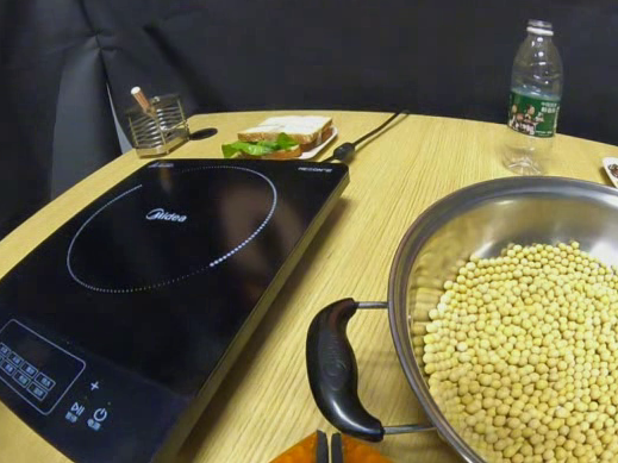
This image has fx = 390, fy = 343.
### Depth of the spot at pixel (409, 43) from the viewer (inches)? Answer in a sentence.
The spot at pixel (409, 43) lies at roughly 23.9 inches from the camera.

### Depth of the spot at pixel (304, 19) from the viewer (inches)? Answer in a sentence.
The spot at pixel (304, 19) lies at roughly 25.5 inches from the camera.

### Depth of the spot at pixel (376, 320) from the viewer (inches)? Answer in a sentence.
The spot at pixel (376, 320) lies at roughly 10.4 inches from the camera.

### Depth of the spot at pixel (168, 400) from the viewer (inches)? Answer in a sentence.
The spot at pixel (168, 400) lies at roughly 6.7 inches from the camera.

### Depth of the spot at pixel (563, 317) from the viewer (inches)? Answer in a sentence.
The spot at pixel (563, 317) lies at roughly 8.6 inches from the camera.

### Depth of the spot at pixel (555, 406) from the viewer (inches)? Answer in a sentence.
The spot at pixel (555, 406) lies at roughly 6.5 inches from the camera.

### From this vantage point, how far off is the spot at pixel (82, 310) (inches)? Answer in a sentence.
Seen from the camera, the spot at pixel (82, 310) lies at a depth of 9.0 inches.

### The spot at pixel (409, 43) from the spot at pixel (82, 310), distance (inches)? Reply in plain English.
Straight-line distance, the spot at pixel (409, 43) to the spot at pixel (82, 310): 26.8 inches.

